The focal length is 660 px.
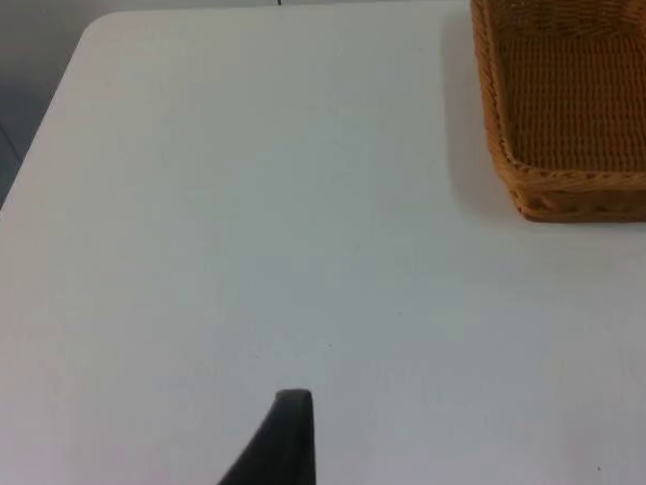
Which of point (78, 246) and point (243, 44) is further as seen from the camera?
point (243, 44)

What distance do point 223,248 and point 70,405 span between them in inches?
6.19

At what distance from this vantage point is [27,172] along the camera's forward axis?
59.2cm

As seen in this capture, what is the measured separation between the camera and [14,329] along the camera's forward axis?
483 mm

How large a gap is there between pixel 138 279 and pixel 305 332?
13.8 cm

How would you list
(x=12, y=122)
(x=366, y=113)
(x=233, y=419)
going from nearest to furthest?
1. (x=233, y=419)
2. (x=366, y=113)
3. (x=12, y=122)

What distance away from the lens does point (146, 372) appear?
17.88 inches

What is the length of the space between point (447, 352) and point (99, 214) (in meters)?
0.305

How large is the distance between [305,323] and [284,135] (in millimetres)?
207

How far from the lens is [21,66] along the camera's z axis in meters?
0.825

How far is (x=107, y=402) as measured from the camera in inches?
17.36

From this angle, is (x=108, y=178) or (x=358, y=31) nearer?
(x=108, y=178)

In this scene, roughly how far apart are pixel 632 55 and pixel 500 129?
22.6 centimetres

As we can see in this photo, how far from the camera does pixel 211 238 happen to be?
53.0cm

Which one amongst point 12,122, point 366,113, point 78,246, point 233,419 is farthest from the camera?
point 12,122

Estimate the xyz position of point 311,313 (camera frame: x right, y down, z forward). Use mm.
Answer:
(-8, 52, 477)

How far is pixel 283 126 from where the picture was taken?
0.615 meters

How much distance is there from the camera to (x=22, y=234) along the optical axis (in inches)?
21.37

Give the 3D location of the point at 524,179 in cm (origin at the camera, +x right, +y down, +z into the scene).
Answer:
(14.6, -4.5, 48.0)

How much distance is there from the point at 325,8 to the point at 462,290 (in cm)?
40.6

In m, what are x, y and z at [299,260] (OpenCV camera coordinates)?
(-0.018, 0.014, 0.510)

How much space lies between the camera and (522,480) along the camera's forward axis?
0.393 m

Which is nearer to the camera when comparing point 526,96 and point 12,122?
point 526,96
